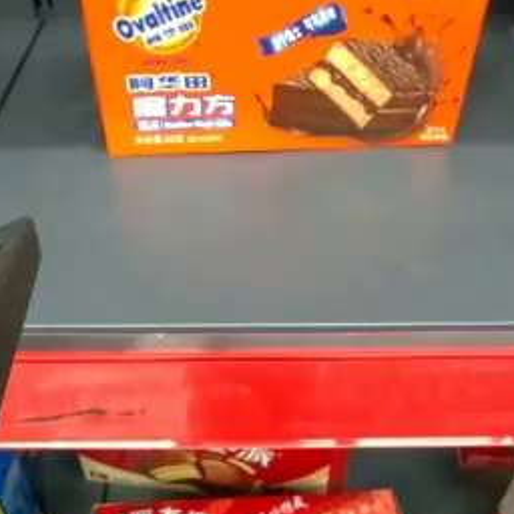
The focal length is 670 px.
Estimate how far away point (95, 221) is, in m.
0.295
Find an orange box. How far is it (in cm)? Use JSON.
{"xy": [284, 29], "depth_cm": 29.3}
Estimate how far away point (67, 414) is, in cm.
25.1
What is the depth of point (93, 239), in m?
0.286
